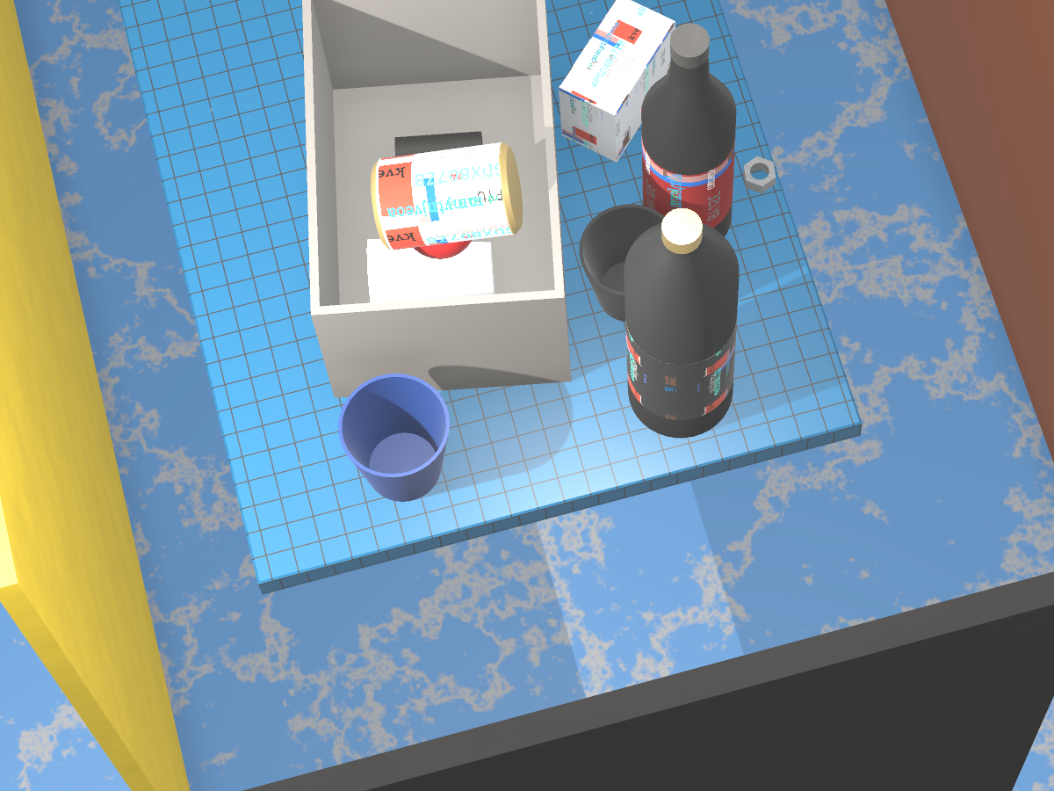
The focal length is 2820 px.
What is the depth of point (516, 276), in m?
2.40
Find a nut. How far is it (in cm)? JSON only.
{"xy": [761, 166], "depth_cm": 242.8}
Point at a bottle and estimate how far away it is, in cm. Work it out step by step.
Position in the image: (681, 325)
Edge pixels: (625, 322), (736, 322)
Apparent size = 736 - 625 = 111 px
True size ≈ 8.6 cm
Depth = focal length × true size / apparent size = 2820 × 8.6 / 111 = 218.5 cm
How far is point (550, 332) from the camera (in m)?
2.27
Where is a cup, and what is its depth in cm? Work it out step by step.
Position in the image: (428, 273)
Edge pixels: (367, 270), (493, 270)
Apparent size = 493 - 367 = 126 px
True size ≈ 10.5 cm
Depth = focal length × true size / apparent size = 2820 × 10.5 / 126 = 235.0 cm
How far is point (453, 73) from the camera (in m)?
2.47
